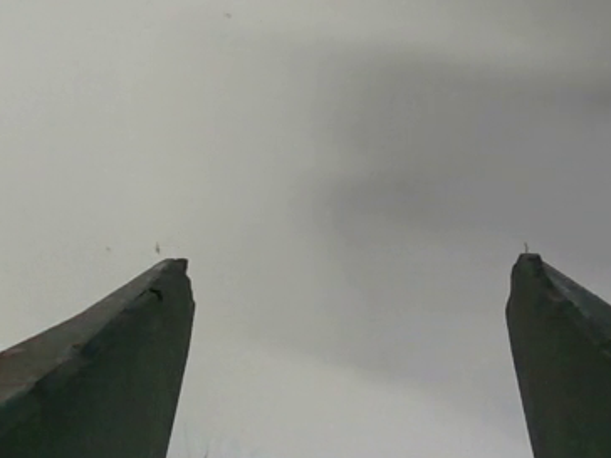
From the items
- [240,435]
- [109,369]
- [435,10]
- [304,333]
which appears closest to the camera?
[109,369]

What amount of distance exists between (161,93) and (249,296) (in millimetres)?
72

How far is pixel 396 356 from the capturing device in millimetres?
231

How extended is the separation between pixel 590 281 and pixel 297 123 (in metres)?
0.098

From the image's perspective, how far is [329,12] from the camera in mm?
208

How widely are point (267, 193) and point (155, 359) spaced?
113 millimetres

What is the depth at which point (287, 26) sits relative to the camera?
0.698 ft

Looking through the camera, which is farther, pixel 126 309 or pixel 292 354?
pixel 292 354

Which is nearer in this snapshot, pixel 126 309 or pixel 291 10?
pixel 126 309

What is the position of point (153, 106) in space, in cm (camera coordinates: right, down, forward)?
(-4.8, -3.9, 23.4)

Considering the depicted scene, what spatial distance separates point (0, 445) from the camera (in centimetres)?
7.3

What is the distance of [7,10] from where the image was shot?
9.28 inches

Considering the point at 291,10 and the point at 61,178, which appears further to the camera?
the point at 61,178

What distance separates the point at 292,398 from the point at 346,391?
2.0cm

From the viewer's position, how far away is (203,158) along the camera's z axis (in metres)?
0.235

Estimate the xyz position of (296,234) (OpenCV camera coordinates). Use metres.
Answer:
(-0.003, 0.001, 0.232)

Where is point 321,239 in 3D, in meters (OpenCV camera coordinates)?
(0.005, 0.003, 0.230)

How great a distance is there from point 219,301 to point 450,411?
0.084 metres

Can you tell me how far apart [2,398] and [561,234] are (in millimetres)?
161

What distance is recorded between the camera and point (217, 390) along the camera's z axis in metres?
0.260

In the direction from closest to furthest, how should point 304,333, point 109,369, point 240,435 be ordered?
point 109,369, point 304,333, point 240,435

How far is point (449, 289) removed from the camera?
0.717 ft

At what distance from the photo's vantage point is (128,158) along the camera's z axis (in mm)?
243
